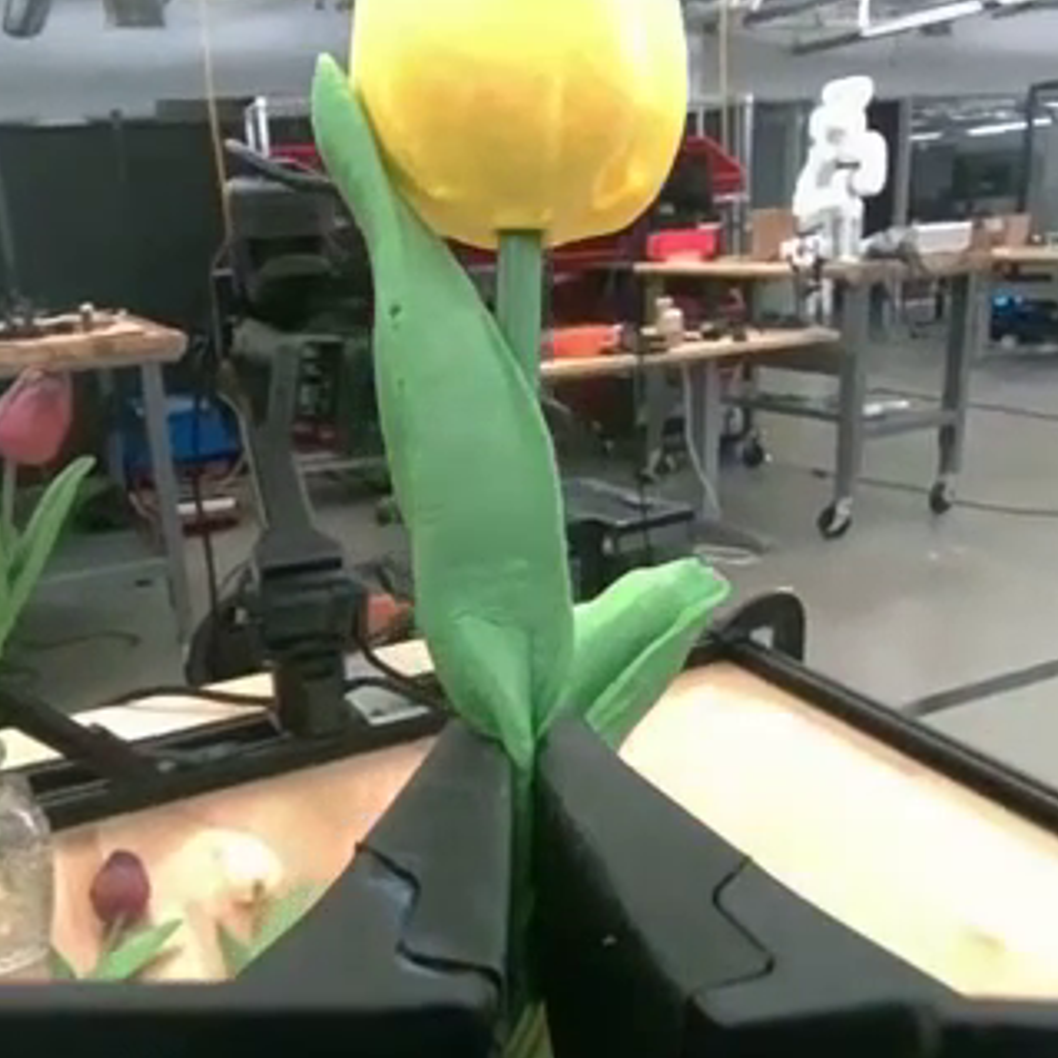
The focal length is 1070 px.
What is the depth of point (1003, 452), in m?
4.73
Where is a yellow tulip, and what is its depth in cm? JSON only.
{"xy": [519, 87], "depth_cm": 10.0}
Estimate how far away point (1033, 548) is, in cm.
362.9
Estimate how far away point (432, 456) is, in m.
0.10
